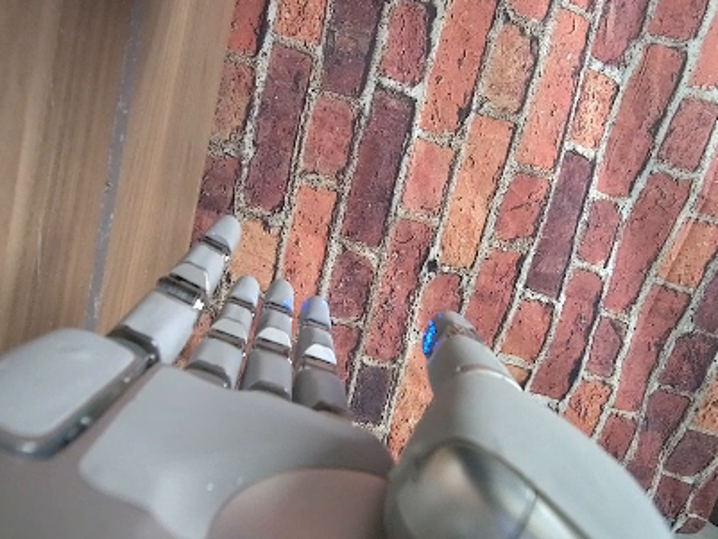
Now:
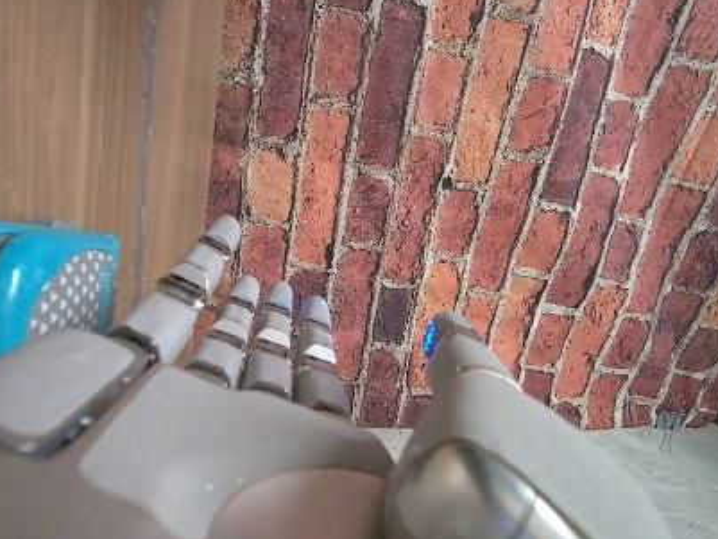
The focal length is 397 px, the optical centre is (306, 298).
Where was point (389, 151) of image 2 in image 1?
[375, 230]
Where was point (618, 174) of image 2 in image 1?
[602, 270]
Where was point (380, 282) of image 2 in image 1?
[360, 359]
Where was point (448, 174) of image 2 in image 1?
[433, 257]
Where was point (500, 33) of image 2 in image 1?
[487, 128]
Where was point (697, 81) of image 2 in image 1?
[678, 188]
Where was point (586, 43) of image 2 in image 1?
[569, 145]
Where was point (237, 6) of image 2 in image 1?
[232, 83]
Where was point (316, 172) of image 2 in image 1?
[300, 245]
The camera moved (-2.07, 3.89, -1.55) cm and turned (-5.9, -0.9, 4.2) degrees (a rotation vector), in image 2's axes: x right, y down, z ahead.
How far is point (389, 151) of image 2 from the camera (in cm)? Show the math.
In image 1: (375, 230)
Lens distortion: small, but non-square pixels can throw off triangulation
Depth ≈ 54.9 cm
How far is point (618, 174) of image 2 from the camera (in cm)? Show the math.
In image 1: (602, 270)
Lens distortion: small, but non-square pixels can throw off triangulation
Depth ≈ 58.6 cm
